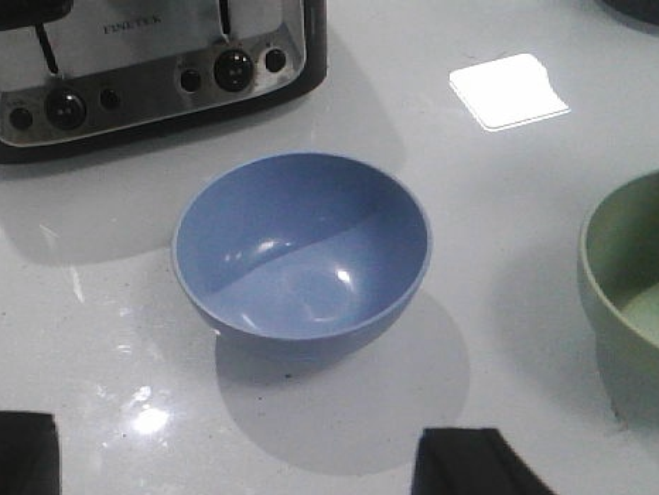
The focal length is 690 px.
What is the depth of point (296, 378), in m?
0.376
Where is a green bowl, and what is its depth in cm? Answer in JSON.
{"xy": [645, 275], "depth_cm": 37.8}
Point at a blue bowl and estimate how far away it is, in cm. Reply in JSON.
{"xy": [300, 255], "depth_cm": 42.1}
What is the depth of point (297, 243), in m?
0.423
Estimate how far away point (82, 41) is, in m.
0.439
